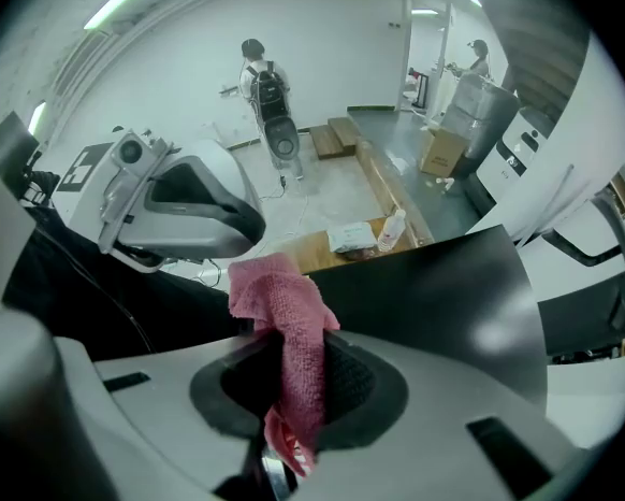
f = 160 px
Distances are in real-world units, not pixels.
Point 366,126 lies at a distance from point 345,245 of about 8 feet.
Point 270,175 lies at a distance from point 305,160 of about 2 feet.
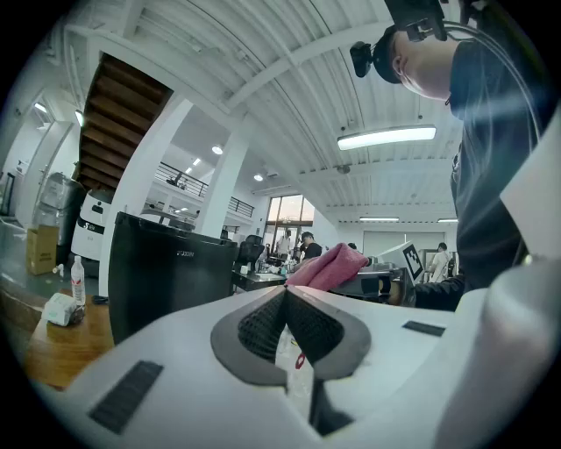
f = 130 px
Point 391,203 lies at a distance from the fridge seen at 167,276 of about 15 feet.
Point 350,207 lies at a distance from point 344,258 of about 14 feet.
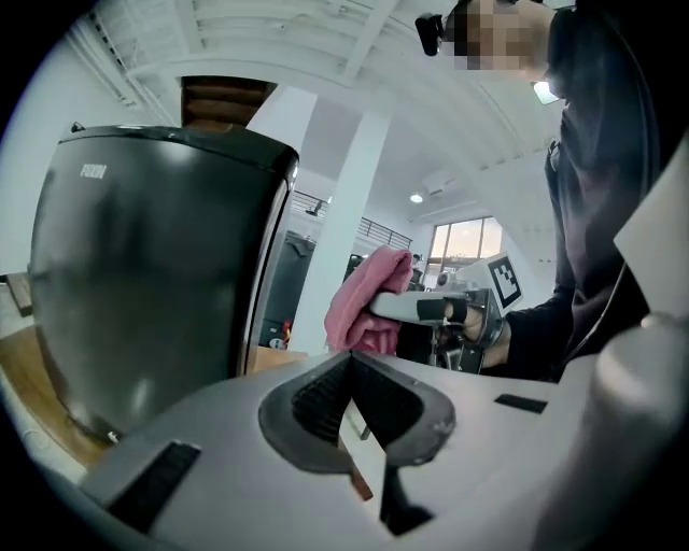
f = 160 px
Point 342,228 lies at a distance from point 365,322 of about 3 feet.
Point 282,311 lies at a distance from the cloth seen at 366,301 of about 5 feet.
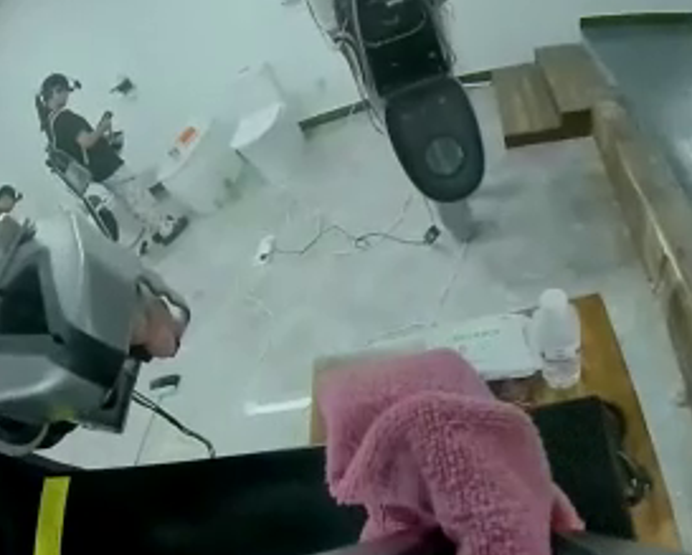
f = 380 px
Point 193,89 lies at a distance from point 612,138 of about 10 feet.
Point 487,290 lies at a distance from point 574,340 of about 4 feet.
